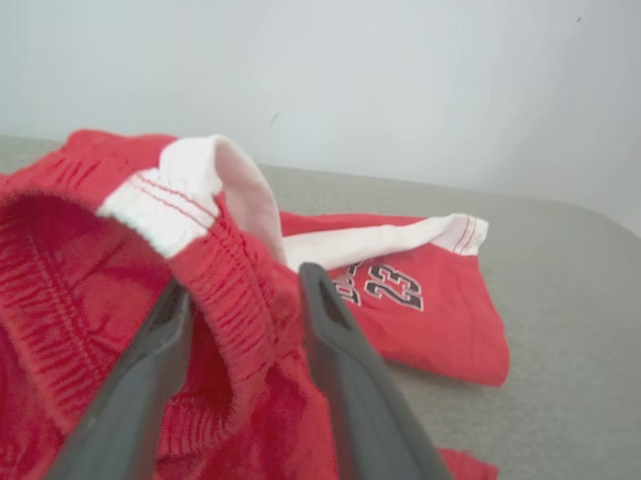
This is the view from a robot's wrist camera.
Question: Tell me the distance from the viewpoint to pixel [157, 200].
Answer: around 3.8 in

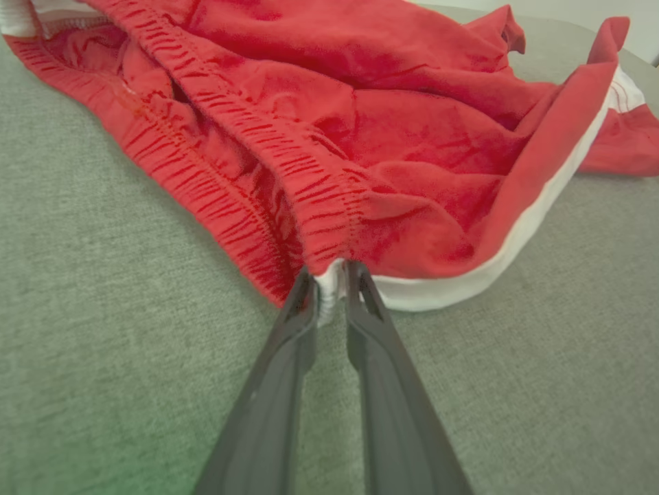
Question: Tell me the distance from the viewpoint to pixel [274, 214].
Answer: around 4.6 in

